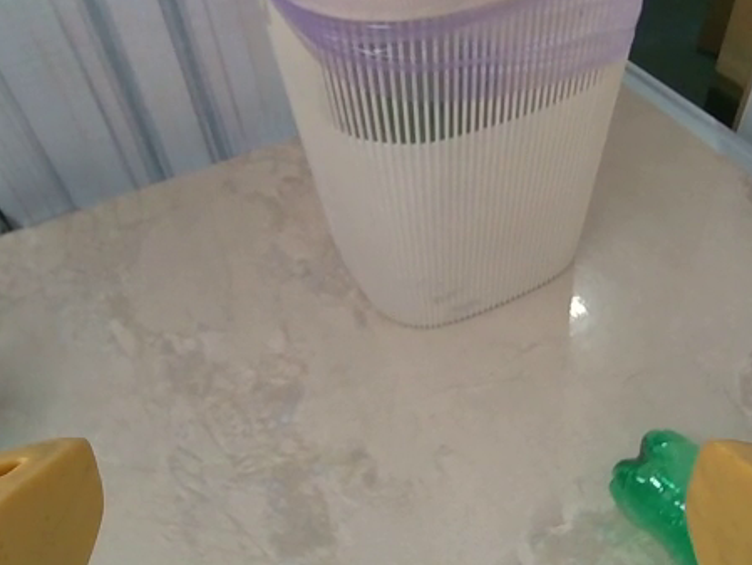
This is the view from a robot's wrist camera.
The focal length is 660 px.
The photo shows the bin @ x=453, y=86, relative to the green bottle @ x=650, y=483, on the left.
Sliding the green bottle @ x=650, y=483 over to the bin @ x=453, y=86 would move it in the image in this vertical direction: up.
